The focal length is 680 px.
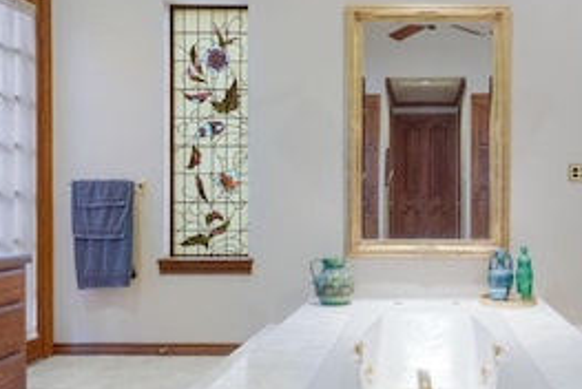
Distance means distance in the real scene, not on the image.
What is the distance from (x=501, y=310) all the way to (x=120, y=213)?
2.39 m

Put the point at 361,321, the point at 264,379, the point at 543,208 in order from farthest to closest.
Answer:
the point at 543,208
the point at 361,321
the point at 264,379

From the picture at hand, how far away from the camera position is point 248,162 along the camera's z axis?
4419 mm

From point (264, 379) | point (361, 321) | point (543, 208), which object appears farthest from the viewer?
point (543, 208)

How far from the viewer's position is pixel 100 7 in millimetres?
4607

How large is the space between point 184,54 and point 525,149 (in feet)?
7.42

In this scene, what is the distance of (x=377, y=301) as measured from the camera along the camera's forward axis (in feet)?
12.9

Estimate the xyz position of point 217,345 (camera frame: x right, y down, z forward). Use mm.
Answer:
(-431, 960, 4437)

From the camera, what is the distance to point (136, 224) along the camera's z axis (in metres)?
4.54

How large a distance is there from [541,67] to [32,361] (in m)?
3.60

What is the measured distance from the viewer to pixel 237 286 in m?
4.42

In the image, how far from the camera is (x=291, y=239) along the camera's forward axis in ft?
14.2

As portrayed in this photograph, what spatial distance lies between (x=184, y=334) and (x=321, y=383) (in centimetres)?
231

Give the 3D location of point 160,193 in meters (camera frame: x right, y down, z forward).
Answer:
(-0.78, 0.00, 4.52)

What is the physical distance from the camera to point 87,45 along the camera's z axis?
4622mm

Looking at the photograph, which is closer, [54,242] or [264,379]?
[264,379]

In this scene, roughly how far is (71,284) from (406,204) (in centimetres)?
217

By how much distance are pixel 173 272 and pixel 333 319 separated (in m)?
1.34

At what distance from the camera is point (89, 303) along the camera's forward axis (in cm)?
461

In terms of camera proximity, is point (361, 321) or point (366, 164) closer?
point (361, 321)

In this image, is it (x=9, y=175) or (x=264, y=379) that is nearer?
(x=264, y=379)

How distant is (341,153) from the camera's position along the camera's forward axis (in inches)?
168

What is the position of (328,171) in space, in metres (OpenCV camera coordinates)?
(0.25, -0.14, 4.29)
